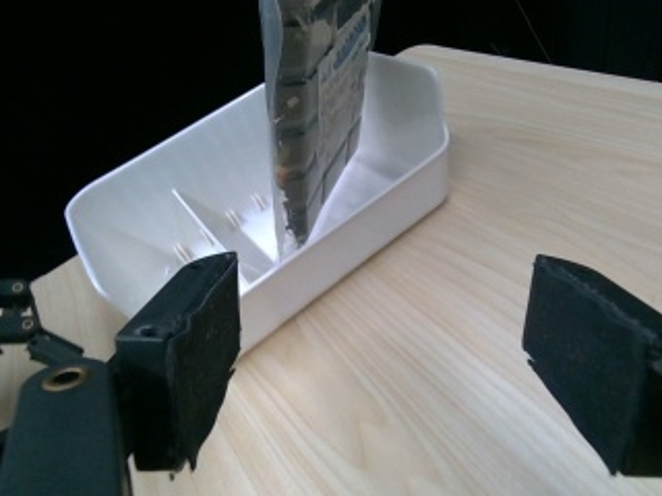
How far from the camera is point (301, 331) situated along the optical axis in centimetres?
28.5

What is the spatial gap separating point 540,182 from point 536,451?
191 mm

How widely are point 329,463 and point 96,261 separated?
0.173m

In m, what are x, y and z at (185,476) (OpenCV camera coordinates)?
(-0.078, 0.122, 0.240)

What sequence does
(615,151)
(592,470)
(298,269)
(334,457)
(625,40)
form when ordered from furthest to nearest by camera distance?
(625,40), (615,151), (298,269), (334,457), (592,470)

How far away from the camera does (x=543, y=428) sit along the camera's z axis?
0.201 meters

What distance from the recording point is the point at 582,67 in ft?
4.108

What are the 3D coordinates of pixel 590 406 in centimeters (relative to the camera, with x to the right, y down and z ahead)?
(4.6, 2.8, 7.8)

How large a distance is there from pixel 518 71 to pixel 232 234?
31.4cm

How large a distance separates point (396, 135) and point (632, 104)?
0.609 feet

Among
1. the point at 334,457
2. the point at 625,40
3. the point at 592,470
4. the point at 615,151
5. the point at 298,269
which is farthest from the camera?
the point at 625,40

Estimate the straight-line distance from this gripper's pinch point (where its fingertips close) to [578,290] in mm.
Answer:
46

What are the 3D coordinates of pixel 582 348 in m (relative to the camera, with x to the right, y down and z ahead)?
(0.045, 0.018, 0.080)

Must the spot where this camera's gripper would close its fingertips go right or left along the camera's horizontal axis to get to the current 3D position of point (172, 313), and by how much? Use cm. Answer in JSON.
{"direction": "left", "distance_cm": 3.6}

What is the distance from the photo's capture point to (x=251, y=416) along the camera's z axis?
0.830 ft

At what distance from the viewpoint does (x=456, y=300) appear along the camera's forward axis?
0.265m

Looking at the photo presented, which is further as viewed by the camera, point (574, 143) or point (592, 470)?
point (574, 143)

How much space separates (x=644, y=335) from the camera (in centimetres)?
6.6

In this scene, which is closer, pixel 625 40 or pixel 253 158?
pixel 253 158

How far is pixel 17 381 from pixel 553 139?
0.446 m

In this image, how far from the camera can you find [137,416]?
0.068 m

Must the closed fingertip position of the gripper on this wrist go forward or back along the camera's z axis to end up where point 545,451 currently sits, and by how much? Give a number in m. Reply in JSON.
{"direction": "forward", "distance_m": 0.082}

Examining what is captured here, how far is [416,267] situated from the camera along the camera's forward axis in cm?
29.3

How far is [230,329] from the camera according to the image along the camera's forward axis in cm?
9.1

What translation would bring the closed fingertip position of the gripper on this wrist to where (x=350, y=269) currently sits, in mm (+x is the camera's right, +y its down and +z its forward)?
(2, 8, 187)

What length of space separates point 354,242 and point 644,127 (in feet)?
0.772

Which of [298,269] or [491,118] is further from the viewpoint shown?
[491,118]
